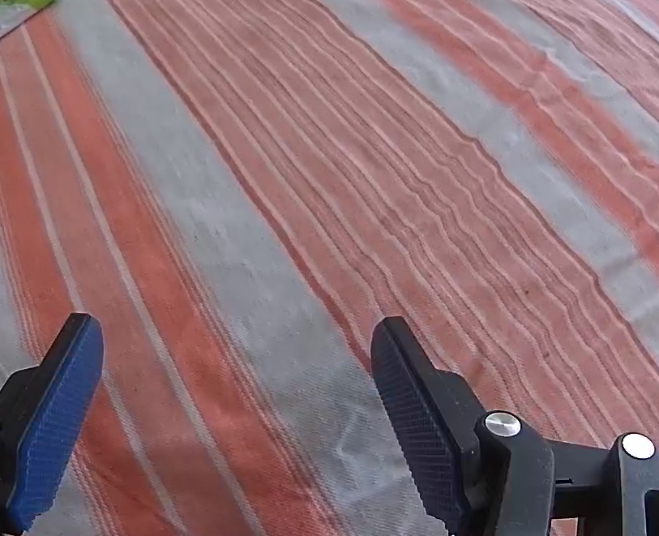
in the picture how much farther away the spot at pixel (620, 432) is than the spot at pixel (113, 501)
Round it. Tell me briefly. About 0.02 m further away.
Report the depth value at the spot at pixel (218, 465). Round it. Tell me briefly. About 0.12 m from the camera.
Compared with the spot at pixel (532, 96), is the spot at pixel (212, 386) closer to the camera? Yes
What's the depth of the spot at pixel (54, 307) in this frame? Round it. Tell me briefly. About 0.13 m.
